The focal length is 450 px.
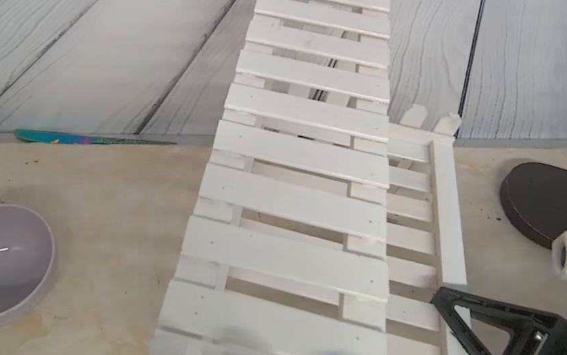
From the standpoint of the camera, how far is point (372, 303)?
23.0 centimetres

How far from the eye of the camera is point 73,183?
1.750 ft

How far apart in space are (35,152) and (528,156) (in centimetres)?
67.1

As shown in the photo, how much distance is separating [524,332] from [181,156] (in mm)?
399

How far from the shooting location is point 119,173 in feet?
1.818

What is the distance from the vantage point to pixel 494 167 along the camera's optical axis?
2.195 feet

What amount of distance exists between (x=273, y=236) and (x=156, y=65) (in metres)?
0.355

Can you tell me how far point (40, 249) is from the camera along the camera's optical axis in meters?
0.450

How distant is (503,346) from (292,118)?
262 mm

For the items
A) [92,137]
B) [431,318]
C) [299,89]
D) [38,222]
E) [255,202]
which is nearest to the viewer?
[255,202]

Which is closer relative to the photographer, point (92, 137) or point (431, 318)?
point (431, 318)

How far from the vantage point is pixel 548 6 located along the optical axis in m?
0.556

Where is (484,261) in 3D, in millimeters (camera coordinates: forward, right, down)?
(584, 229, 88)

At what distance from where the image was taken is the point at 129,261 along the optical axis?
0.497 m

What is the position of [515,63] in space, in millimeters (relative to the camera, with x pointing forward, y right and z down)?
(617, 291, -141)

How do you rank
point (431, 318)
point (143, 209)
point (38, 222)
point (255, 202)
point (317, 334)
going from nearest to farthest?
point (317, 334) → point (255, 202) → point (431, 318) → point (38, 222) → point (143, 209)

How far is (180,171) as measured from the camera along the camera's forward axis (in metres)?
0.574

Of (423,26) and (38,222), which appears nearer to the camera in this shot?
(38,222)

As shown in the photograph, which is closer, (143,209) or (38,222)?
(38,222)

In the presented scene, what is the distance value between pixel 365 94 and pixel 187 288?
0.498ft

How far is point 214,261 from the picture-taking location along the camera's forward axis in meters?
0.222

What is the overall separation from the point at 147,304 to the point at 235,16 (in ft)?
1.001

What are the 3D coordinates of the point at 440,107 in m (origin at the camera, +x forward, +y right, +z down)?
(0.655, 0.211, -0.094)
